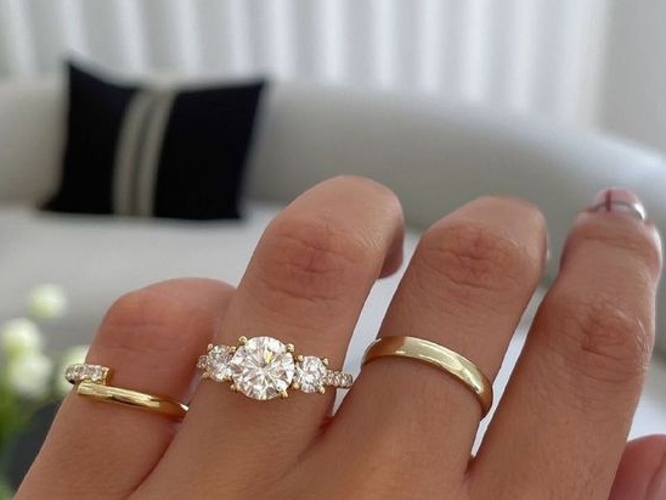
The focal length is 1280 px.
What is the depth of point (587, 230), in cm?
19.6
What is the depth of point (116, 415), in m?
0.179
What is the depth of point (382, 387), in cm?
17.5
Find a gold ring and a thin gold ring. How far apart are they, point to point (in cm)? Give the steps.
Gold ring: pixel (269, 369), depth ≈ 17.1 cm
Thin gold ring: pixel (435, 360), depth ≈ 17.4 cm
Offset in the image plane ≈ 2.3 cm
Depth offset = 17.4 − 17.1 = 0.3 cm
Distance = √(offset in the image plane² + depth offset²) = √(2.3² + 0.3²) = 2.3 cm
